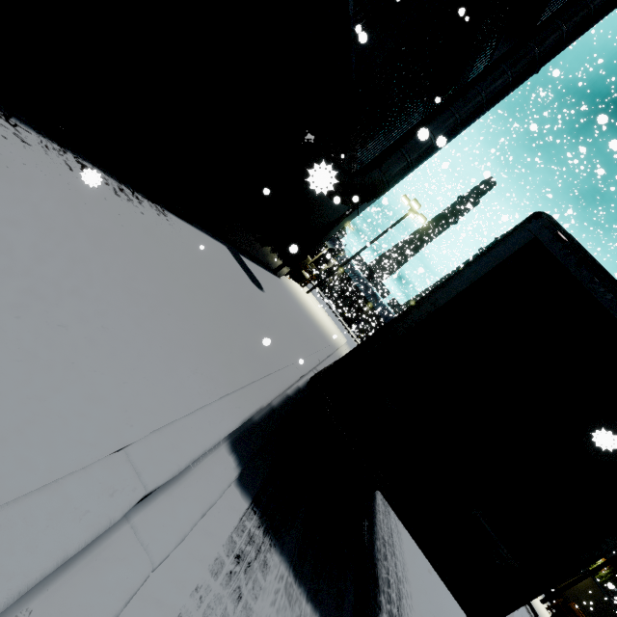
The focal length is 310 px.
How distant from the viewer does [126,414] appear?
2240 mm

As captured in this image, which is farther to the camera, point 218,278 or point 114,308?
point 218,278

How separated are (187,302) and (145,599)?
3192 millimetres

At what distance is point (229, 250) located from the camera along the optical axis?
30.9 feet

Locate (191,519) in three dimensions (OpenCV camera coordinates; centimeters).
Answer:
(-90, 161, 236)

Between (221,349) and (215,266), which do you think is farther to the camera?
(215,266)

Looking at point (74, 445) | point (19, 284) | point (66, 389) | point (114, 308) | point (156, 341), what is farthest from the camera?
point (156, 341)

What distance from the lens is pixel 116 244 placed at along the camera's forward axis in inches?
147

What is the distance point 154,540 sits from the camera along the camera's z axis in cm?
201

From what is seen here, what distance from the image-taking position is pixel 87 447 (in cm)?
183

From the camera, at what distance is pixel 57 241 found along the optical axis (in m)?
2.85

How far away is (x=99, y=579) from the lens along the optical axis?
1643 mm

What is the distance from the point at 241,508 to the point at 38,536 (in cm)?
195

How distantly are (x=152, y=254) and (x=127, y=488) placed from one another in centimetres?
339

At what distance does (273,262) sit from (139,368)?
1127 centimetres

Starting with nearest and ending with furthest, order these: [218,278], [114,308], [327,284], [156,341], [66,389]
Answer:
[66,389], [114,308], [156,341], [218,278], [327,284]

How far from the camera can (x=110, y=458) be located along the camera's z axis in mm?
1893

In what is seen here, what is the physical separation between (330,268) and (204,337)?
6001 cm

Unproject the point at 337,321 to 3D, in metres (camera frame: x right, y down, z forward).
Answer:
(3.71, 1.64, 38.88)

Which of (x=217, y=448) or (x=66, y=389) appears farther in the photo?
(x=217, y=448)

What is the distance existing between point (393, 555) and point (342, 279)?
58403 millimetres

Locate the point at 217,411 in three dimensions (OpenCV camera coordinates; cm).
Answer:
(-94, 106, 317)

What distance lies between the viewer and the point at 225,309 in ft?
18.0
